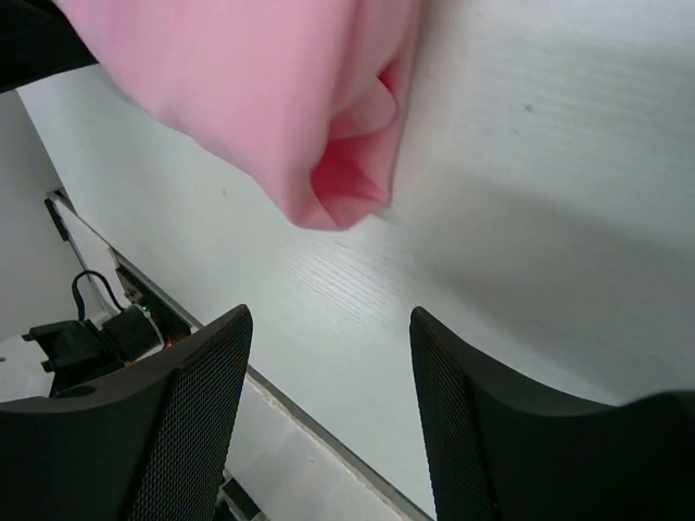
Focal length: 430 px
From the camera's viewpoint, the closer of the point at 151,418 and the point at 542,166 is the point at 151,418.
The point at 586,452 and the point at 151,418 sit about 7 cm from each other.
For the point at 241,446 versus the point at 575,328, the deeper object is the point at 241,446.
Looking through the camera, the point at 375,320 is about 23 cm away.
The Euclidean distance from the point at 575,328 to the point at 241,446 measures 58 cm.
